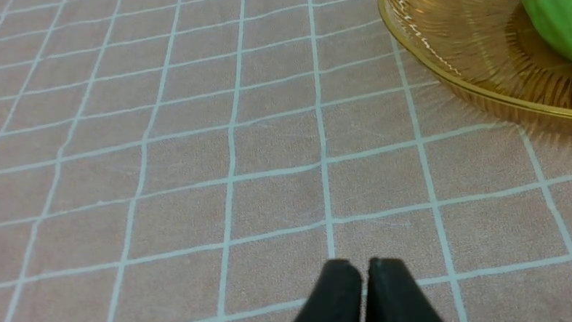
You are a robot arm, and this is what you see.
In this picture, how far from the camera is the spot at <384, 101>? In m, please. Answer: Maybe 0.343 m.
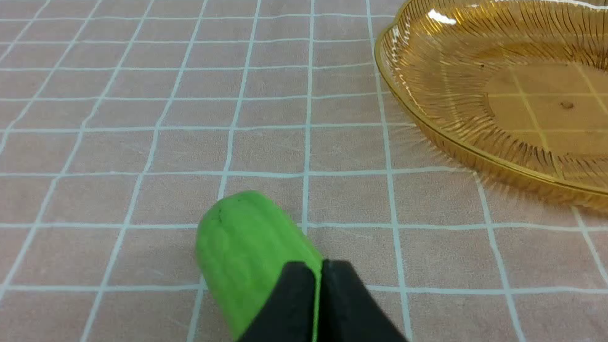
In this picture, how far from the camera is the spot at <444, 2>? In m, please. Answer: Maybe 0.405 m.
